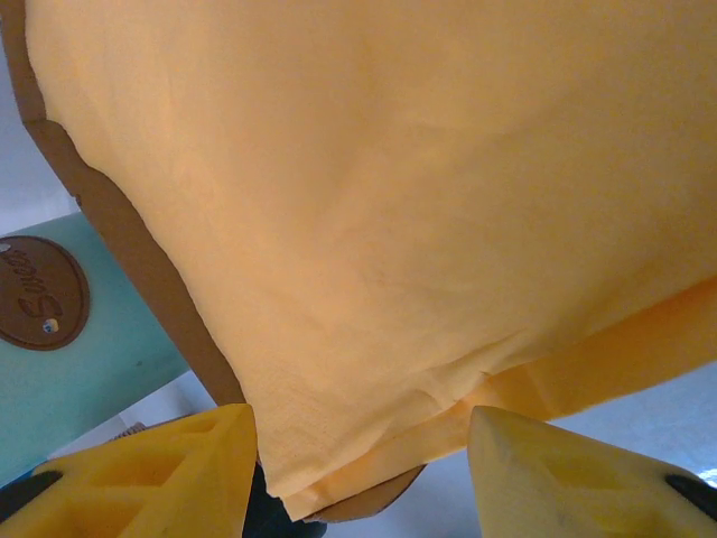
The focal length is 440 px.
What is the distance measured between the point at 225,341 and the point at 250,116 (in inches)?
3.56

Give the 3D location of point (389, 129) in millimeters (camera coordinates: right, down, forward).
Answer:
(6, -26, 83)

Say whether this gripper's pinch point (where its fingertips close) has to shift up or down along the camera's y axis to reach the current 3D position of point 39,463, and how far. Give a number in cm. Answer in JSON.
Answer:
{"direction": "down", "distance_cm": 5.5}

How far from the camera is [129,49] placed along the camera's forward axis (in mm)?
132

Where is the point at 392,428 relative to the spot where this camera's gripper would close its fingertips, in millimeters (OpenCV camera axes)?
(8, 8, 21)

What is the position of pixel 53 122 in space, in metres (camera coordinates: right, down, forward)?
(-0.135, -0.065, 0.194)

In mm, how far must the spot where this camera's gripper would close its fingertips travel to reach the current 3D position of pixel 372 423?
28

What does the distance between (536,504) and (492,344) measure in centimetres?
3.1

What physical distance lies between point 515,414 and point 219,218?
103 millimetres

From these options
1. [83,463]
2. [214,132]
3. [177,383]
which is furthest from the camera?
[177,383]

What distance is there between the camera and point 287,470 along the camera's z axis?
0.147m

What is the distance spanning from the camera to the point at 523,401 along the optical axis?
8.8cm

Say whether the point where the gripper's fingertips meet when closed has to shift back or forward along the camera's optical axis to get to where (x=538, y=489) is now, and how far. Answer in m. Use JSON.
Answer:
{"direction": "back", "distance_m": 0.033}

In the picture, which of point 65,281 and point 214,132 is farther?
point 65,281

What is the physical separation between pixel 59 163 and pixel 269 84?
14.0 cm

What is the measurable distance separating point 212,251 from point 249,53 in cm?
7.3

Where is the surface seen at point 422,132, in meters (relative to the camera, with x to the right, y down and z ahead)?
(0.012, -0.024, 0.078)

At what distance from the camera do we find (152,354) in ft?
0.688

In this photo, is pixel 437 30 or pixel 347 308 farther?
pixel 347 308

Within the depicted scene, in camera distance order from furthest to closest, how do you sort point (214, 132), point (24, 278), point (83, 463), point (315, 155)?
point (24, 278), point (214, 132), point (315, 155), point (83, 463)

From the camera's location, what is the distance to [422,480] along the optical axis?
0.193 meters

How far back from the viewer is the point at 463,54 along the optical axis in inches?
2.62

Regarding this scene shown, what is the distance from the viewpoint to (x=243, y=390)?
16.5 centimetres

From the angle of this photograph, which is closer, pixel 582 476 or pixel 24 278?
pixel 582 476

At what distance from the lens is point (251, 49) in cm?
9.8

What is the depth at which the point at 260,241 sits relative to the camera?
0.129m
